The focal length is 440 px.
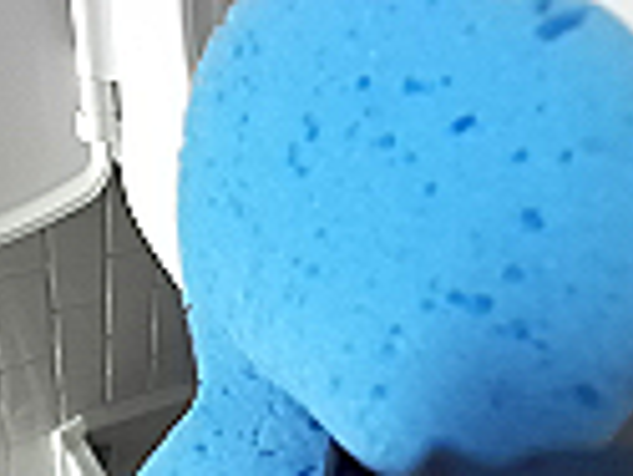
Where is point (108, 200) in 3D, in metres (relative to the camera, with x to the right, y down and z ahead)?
(-0.297, -0.054, 0.623)

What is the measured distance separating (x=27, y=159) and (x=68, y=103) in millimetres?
45

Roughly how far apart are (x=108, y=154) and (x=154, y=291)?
0.494 metres

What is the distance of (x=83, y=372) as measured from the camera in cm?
72.4

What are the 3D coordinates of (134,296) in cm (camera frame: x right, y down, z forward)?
(-30.4, 9.7, 72.5)

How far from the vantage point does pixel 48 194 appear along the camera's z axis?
0.949 ft

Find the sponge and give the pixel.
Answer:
(448, 240)

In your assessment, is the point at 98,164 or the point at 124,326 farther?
the point at 124,326

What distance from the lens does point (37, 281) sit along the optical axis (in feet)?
1.984

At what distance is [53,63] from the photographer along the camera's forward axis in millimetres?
274

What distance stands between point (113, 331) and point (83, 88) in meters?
0.552

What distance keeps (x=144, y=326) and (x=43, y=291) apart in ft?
0.637

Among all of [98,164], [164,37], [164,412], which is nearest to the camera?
[164,37]

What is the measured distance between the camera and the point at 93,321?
2.274ft

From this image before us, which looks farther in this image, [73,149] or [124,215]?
[124,215]

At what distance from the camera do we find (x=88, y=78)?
0.897 ft

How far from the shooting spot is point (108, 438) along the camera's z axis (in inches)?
30.53

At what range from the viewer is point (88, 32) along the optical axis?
0.264 m
